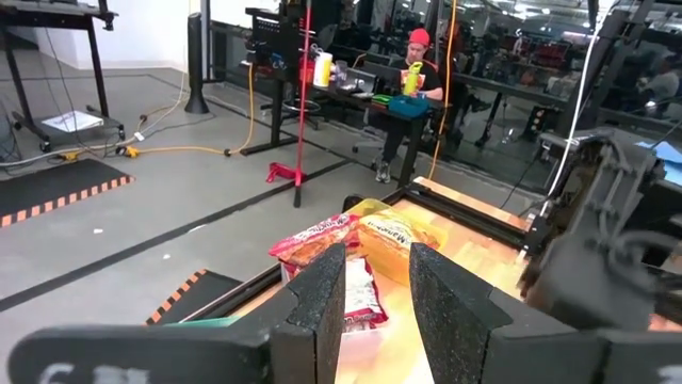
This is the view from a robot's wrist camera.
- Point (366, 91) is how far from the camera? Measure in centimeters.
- 231.4 cm.
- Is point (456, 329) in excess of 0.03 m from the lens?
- Yes.
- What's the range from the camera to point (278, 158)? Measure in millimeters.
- 2925 mm.
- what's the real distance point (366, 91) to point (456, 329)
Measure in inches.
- 92.9 in.
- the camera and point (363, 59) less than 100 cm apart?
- No.
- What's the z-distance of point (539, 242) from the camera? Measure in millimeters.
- 772 mm.
